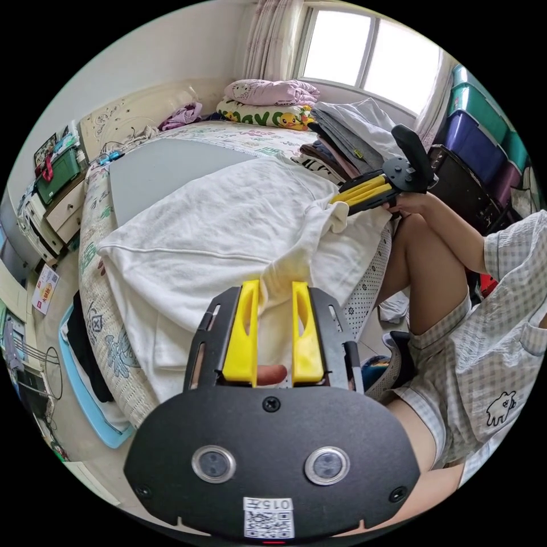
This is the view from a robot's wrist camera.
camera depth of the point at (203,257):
21 cm
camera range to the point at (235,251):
22 cm
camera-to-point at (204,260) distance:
20 cm
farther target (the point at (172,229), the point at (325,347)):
the point at (172,229)
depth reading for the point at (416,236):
30 cm
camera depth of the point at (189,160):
41 cm
